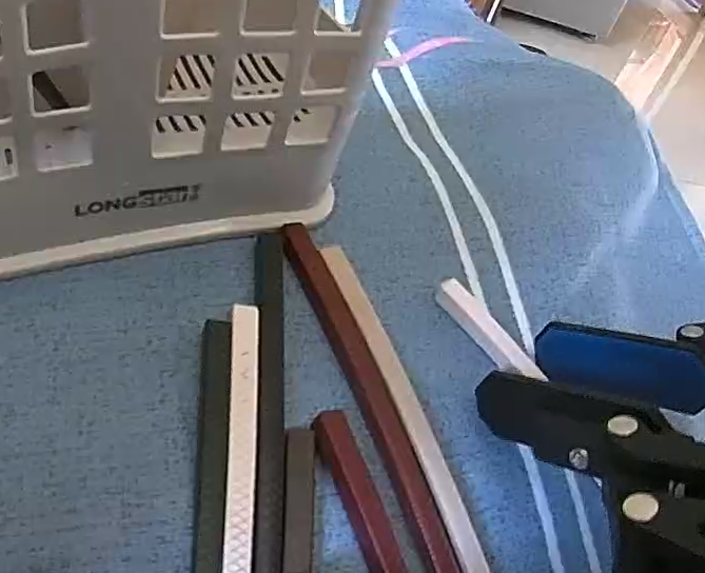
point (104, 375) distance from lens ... 13.5 centimeters
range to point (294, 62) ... 14.2 centimeters
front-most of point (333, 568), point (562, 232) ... point (333, 568)
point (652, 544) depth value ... 9.4 centimeters
